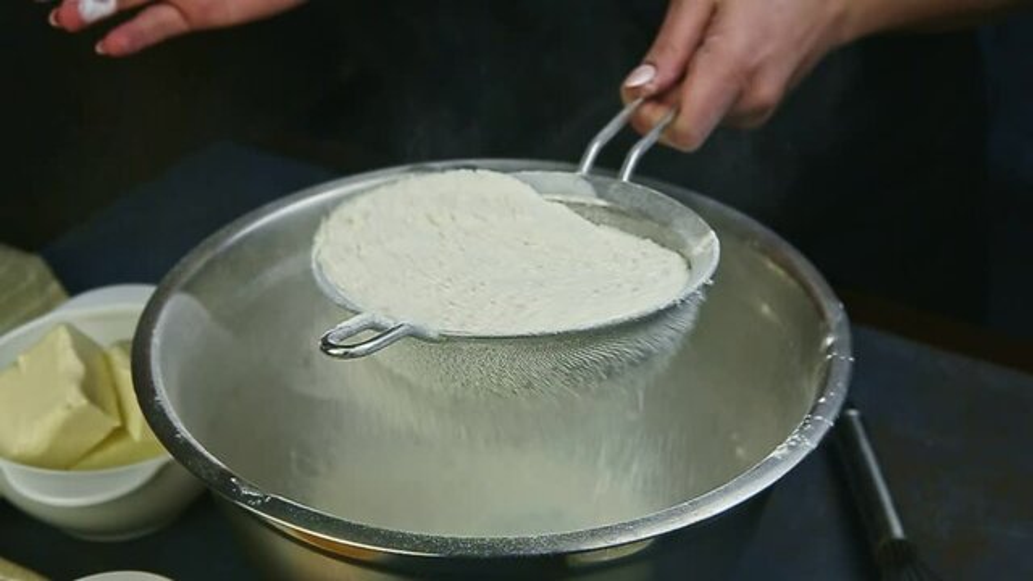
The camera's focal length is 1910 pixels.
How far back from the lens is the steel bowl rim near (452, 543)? 75.3 centimetres
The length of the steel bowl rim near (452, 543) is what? 28.4 centimetres
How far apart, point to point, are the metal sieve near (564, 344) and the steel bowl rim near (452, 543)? 13.4 centimetres
